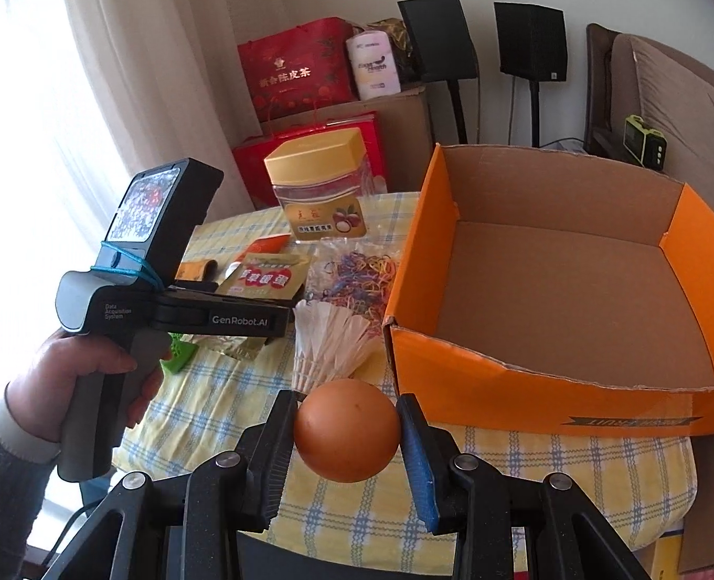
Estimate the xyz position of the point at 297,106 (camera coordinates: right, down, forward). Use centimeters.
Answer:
(-12.8, -41.4, 63.5)

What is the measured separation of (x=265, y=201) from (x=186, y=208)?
0.60m

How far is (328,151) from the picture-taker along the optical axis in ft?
0.86

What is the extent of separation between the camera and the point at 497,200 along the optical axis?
0.32 meters

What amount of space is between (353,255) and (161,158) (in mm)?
397

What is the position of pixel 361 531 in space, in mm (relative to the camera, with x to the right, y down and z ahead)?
(4, 137, 147)

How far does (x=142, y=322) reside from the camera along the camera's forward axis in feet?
0.45

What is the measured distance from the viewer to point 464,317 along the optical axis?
0.25 metres

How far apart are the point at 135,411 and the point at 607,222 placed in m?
0.46

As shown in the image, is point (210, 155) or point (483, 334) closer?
point (483, 334)

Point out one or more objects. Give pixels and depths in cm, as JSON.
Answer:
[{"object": "brown egg", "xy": [347, 429], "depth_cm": 9.4}, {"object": "orange box", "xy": [537, 393], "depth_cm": 12.0}, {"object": "checked tablecloth", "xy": [344, 513], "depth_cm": 15.8}, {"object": "white shuttlecock", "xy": [331, 343], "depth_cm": 20.6}]

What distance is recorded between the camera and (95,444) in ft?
0.40

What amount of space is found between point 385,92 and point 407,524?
76.1cm

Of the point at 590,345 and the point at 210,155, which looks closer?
the point at 590,345

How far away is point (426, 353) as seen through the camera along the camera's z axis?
0.452 feet

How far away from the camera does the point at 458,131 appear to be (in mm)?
784

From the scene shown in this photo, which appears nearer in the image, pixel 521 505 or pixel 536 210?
pixel 521 505

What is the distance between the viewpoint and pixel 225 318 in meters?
0.17
